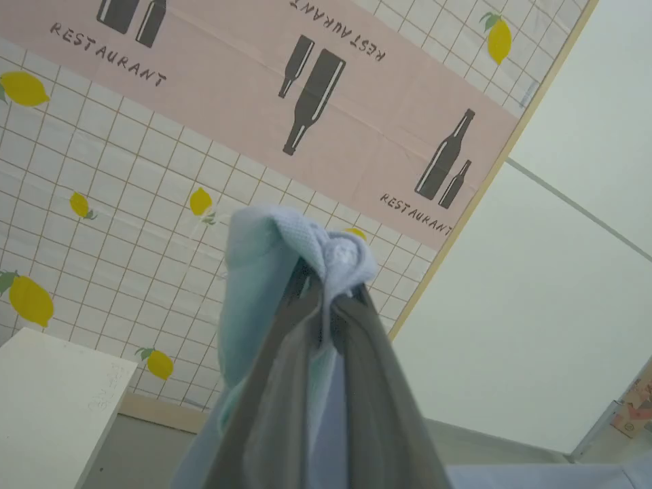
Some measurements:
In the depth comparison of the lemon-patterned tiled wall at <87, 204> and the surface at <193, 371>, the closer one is the lemon-patterned tiled wall at <87, 204>.
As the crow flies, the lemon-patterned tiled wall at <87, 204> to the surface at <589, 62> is 113.6cm.
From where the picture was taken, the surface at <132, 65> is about 47.7cm away.
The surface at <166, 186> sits 54.9cm from the camera.
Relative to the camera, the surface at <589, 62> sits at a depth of 78.4cm.
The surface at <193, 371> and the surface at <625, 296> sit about 132.3cm from each other.
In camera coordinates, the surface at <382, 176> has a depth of 61.6cm.
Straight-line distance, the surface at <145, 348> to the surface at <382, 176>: 56.9cm.
